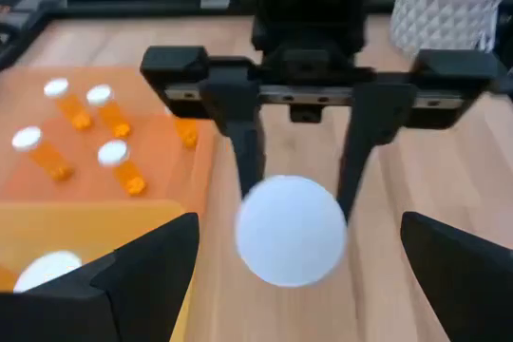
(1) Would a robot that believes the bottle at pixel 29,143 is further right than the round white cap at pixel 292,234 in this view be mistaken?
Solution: yes
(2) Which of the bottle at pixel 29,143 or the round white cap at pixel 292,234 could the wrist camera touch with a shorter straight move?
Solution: the round white cap
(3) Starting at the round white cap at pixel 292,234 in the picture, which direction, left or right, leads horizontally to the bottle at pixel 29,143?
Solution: left
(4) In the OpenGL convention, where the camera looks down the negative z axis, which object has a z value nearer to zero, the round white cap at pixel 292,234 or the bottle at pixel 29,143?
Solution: the round white cap
